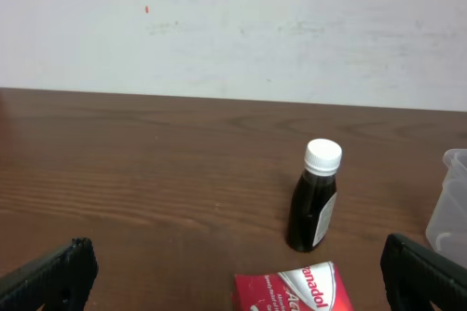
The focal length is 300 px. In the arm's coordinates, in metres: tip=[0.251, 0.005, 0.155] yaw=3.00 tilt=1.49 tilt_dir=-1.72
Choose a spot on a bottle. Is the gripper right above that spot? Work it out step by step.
Bottle: pixel (315, 193)
Spot straight below the gripper: below the image
Error right in the image ≈ 0.079 m
Error up in the image ≈ 0.144 m
Image right, in the arm's axes = (cos(yaw), sin(yaw)) = (cos(3.00), sin(3.00)) = (-0.990, 0.141)
Image up, in the arm's axes = (-sin(yaw), cos(yaw)) = (-0.141, -0.990)
Move = error right × image right + error up × image up = 0.079 × (-0.990, 0.141) + 0.144 × (-0.141, -0.990) = (-0.099, -0.131) m
Goal = tip + move = (0.251, 0.005) + (-0.099, -0.131) = (0.152, -0.126) m
Length of the move = √((-0.099)² + (-0.131)²) = 0.164 m
Lined up (within 0.02 m)? 0.164 ≥ 0.02, so no
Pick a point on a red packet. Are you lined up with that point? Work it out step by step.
Red packet: pixel (302, 289)
Spot straight below the gripper: below the image
Error right in the image ≈ 0.060 m
Error up in the image ≈ 0.075 m
Image right, in the arm's axes = (cos(yaw), sin(yaw)) = (cos(3.00), sin(3.00)) = (-0.990, 0.141)
Image up, in the arm's axes = (-sin(yaw), cos(yaw)) = (-0.141, -0.990)
Move = error right × image right + error up × image up = 0.060 × (-0.990, 0.141) + 0.075 × (-0.141, -0.990) = (-0.070, -0.066) m
Goal = tip + move = (0.251, 0.005) + (-0.070, -0.066) = (0.181, -0.061) m
Length of the move = √((-0.070)² + (-0.066)²) = 0.096 m
Lined up (within 0.02 m)? 0.096 ≥ 0.02, so no
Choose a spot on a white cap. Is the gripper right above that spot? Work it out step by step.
White cap: pixel (323, 151)
Spot straight below the gripper: below the image
Error right in the image ≈ 0.081 m
Error up in the image ≈ 0.152 m
Image right, in the arm's axes = (cos(yaw), sin(yaw)) = (cos(3.00), sin(3.00)) = (-0.990, 0.141)
Image up, in the arm's axes = (-sin(yaw), cos(yaw)) = (-0.141, -0.990)
Move = error right × image right + error up × image up = 0.081 × (-0.990, 0.141) + 0.152 × (-0.141, -0.990) = (-0.102, -0.139) m
Goal = tip + move = (0.251, 0.005) + (-0.102, -0.139) = (0.149, -0.134) m
Length of the move = √((-0.102)² + (-0.139)²) = 0.172 m
Lined up (within 0.02 m)? 0.172 ≥ 0.02, so no
